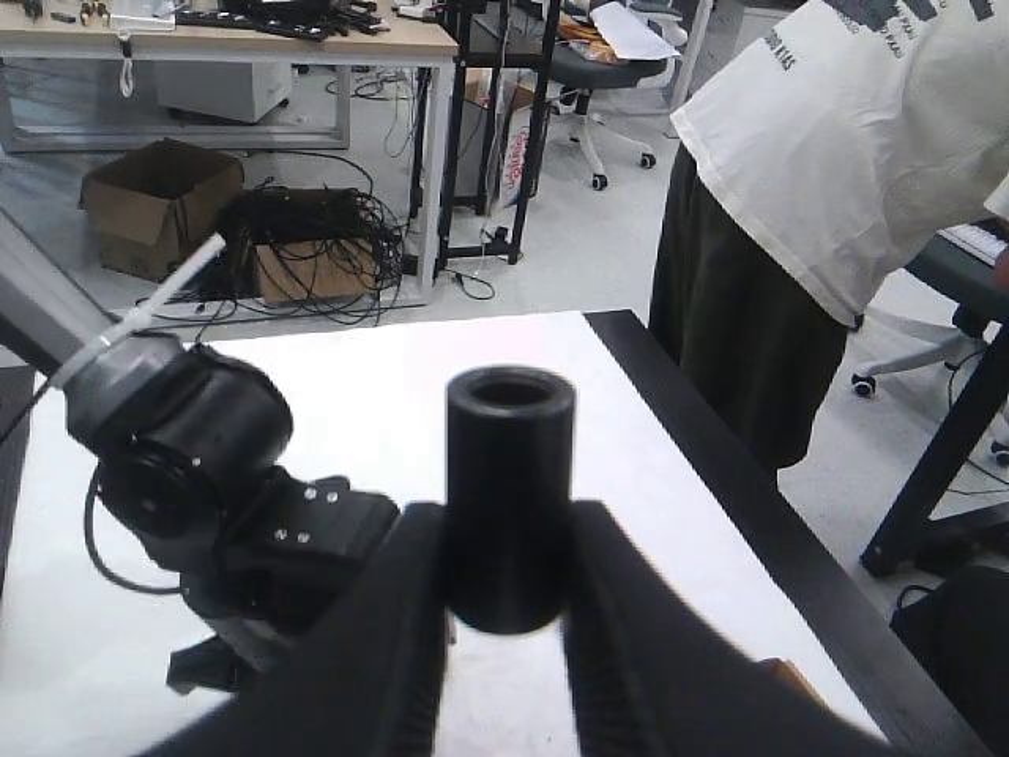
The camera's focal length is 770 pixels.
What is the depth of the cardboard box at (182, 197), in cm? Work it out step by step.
Physical size ~ 41.6 cm
Edge pixels: (101, 238), (242, 168)
Apparent size = sqrt((242 - 101)**2 + (238 - 168)**2) = 157 px
Distance from the camera = focal length * physical size / apparent size = 770 * 41.6 / 157 = 204.0 cm
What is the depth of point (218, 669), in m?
0.433
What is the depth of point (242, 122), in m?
3.017
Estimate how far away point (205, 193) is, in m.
2.087
